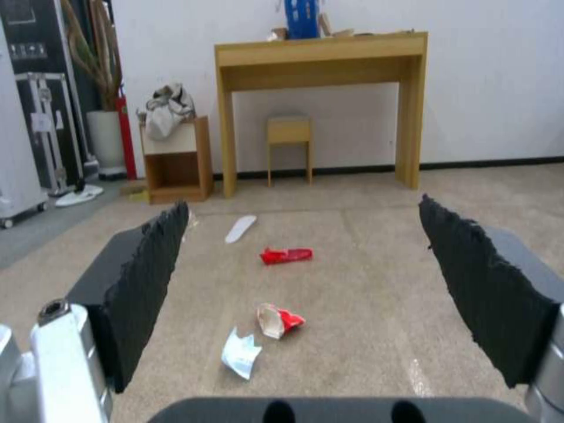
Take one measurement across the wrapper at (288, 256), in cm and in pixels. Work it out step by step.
Actual size ≈ 23.0 cm
Edges: (260, 256), (312, 256)
Size in pixels = 312 - 260 = 52 px
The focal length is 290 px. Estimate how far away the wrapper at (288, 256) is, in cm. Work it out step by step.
Depth = focal length · actual size / size in pixels = 290 · 23.0 / 52 = 128.3 cm
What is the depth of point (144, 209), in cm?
196.1
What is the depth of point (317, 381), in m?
0.74
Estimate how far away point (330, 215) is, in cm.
167.6
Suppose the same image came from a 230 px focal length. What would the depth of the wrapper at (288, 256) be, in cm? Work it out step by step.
Depth = focal length · actual size / size in pixels = 230 · 23.0 / 52 = 101.7 cm
